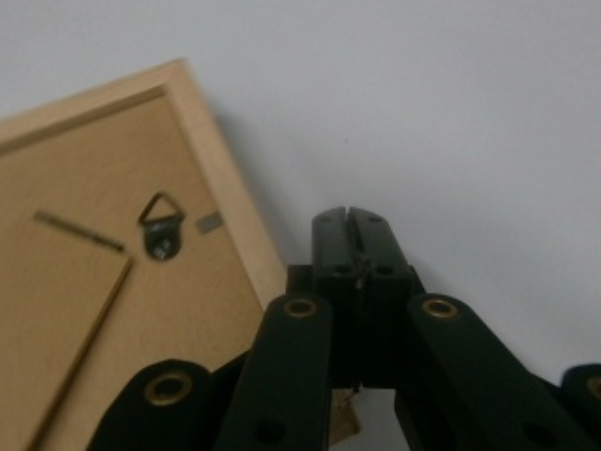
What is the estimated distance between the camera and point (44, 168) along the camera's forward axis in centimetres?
12.1

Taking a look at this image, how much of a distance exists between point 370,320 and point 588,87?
0.16 m

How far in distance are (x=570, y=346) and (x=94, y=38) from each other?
21.9cm

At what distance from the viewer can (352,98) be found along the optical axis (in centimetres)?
16.3

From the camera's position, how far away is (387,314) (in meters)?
0.07

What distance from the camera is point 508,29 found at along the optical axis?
178 mm

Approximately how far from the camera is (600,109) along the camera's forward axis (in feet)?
0.52

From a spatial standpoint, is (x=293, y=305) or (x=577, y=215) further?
(x=577, y=215)

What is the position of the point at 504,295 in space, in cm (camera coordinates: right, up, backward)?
(6.4, -2.2, -12.7)

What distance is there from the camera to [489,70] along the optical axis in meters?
0.17

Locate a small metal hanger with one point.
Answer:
(160, 226)

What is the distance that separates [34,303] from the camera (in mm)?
109

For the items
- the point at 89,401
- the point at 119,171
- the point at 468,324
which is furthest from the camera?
the point at 119,171

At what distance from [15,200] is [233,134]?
0.243ft

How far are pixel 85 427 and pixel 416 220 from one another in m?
0.11

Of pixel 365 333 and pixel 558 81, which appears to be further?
pixel 558 81

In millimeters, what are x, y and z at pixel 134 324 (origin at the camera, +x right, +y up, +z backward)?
(-41, -24, -100)

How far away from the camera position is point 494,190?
0.14 metres
